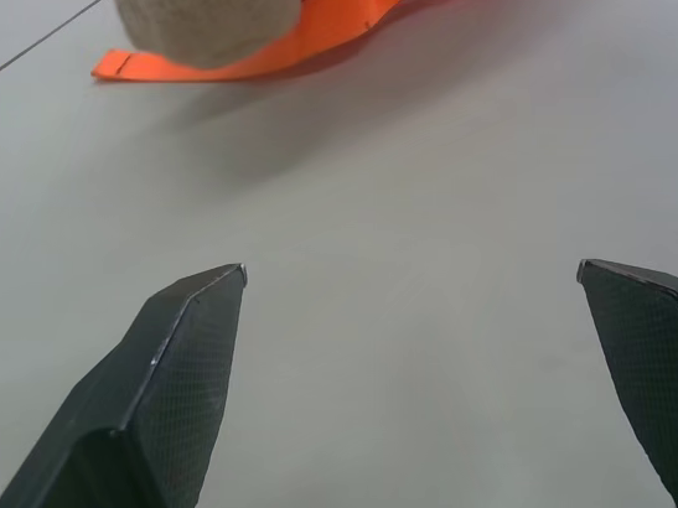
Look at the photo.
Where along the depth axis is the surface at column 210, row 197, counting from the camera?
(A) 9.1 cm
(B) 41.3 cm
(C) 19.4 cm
(C) 19.4 cm
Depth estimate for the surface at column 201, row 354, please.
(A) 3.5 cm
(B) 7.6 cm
(B) 7.6 cm
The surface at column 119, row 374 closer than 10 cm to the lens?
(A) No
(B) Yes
(B) Yes
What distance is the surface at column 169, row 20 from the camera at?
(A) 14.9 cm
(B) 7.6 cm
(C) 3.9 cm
(A) 14.9 cm
